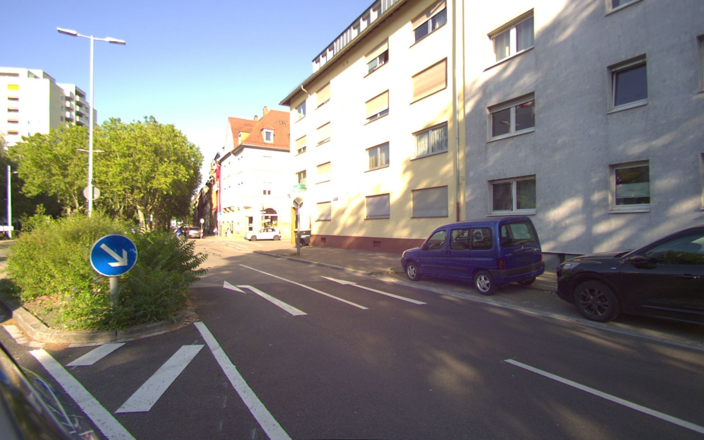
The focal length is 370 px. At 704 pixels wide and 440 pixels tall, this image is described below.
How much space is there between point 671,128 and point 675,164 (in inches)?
34.7

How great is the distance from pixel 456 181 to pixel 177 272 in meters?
12.1

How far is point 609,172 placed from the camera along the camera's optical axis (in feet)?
34.1

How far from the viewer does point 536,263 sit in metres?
8.78

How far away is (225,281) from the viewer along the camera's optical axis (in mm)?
10387

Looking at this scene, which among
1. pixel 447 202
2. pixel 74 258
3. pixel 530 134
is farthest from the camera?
pixel 447 202

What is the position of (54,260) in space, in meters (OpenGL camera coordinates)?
(-5.33, -0.74, -6.68)

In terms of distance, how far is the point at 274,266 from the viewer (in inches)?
605

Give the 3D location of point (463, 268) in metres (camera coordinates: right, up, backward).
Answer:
(2.90, -1.21, -9.06)

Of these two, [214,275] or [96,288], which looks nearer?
[96,288]

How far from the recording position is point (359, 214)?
22.2 meters

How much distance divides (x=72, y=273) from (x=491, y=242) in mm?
8730

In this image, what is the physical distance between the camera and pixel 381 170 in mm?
20089

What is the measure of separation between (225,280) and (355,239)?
12.8m

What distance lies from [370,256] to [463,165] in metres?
6.56

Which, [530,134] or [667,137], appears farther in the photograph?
[530,134]

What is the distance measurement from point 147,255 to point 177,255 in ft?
2.69

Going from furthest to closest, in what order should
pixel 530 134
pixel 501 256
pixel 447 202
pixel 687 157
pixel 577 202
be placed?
1. pixel 447 202
2. pixel 530 134
3. pixel 577 202
4. pixel 687 157
5. pixel 501 256

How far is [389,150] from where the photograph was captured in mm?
20314

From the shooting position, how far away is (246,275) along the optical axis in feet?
38.7

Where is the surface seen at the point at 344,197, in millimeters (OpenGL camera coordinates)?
(-139, 1317, -23725)

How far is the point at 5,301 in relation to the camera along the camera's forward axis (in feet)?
21.1

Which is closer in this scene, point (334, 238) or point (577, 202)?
point (577, 202)
